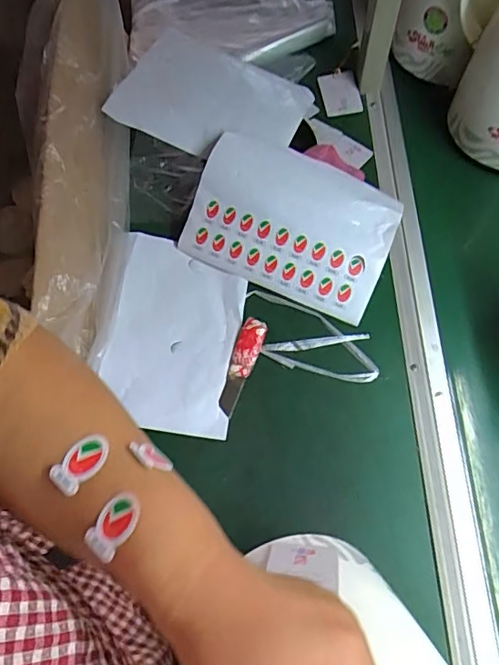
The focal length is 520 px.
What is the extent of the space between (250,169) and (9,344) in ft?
1.277

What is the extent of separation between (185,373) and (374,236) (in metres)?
0.262

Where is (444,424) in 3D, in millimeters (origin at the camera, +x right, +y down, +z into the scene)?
(200, 94, 530)

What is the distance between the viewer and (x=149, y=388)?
54.5 cm

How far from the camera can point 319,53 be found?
753 mm

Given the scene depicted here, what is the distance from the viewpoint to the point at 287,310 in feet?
1.910

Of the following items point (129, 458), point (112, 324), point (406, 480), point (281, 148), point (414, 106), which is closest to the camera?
point (129, 458)

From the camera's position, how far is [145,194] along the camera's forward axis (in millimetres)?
669

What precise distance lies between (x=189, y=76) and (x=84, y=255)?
326 millimetres

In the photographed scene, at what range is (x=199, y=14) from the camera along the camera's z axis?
2.717ft

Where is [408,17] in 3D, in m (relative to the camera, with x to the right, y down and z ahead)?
(0.205, -0.405, 0.668)

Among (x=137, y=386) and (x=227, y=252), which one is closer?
(x=137, y=386)

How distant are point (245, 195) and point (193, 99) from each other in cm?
20.6

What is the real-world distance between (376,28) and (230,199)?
30.0cm

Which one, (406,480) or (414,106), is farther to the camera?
(414,106)

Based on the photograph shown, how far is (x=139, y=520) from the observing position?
245 mm

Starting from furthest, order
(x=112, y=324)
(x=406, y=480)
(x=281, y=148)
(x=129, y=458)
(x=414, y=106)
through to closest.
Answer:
(x=414, y=106) → (x=281, y=148) → (x=112, y=324) → (x=406, y=480) → (x=129, y=458)

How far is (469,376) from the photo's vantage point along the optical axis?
0.552 metres

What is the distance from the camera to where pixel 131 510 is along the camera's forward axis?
246 millimetres

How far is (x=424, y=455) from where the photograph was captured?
1.694 ft

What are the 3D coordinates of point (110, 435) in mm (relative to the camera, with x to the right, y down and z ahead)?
(-74, 55, 275)

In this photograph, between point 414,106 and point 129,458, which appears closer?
point 129,458

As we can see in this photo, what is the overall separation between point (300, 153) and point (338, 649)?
553 mm
